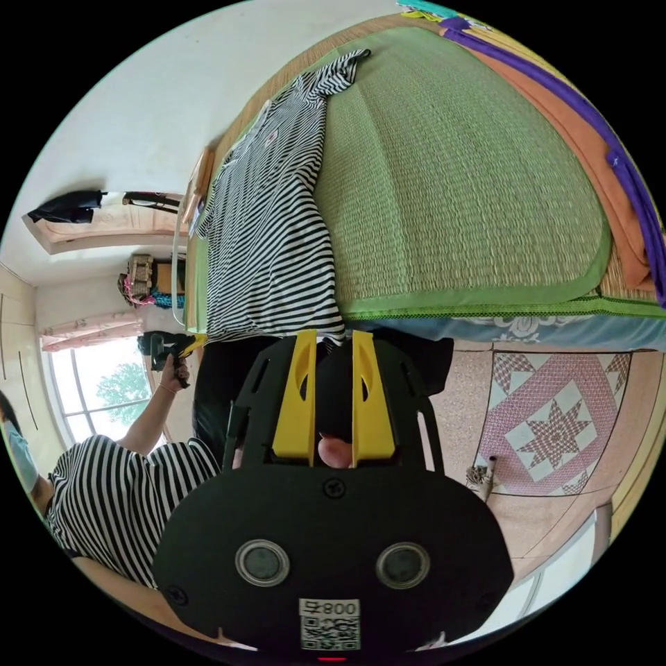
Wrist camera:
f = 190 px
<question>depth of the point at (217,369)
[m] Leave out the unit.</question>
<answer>0.499</answer>
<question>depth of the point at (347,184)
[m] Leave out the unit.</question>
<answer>0.195</answer>
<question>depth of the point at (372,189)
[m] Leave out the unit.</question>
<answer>0.174</answer>
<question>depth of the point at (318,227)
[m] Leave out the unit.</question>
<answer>0.222</answer>
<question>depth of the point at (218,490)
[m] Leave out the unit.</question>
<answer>0.040</answer>
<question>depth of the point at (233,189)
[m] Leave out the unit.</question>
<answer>0.434</answer>
